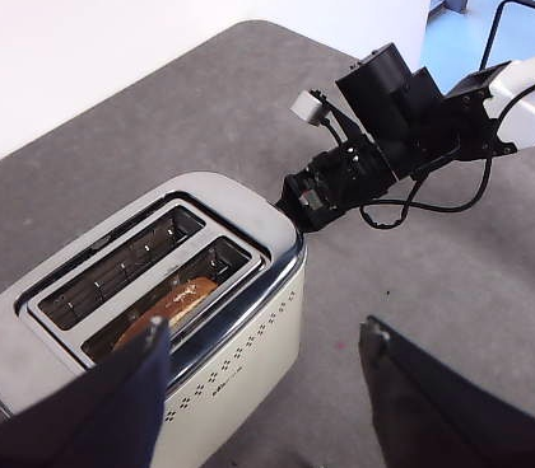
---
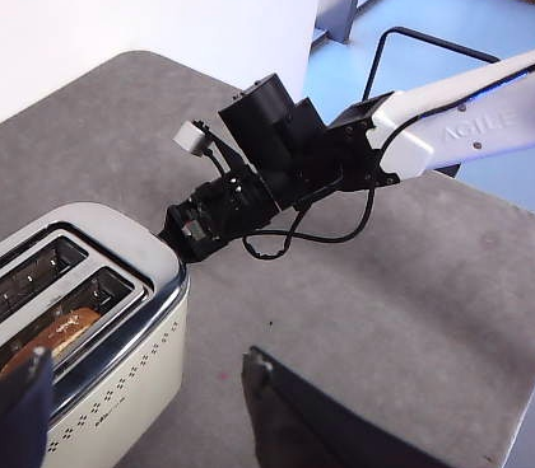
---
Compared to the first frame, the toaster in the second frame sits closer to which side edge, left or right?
left
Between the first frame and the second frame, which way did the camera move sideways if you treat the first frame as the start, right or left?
right
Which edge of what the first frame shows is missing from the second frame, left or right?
left
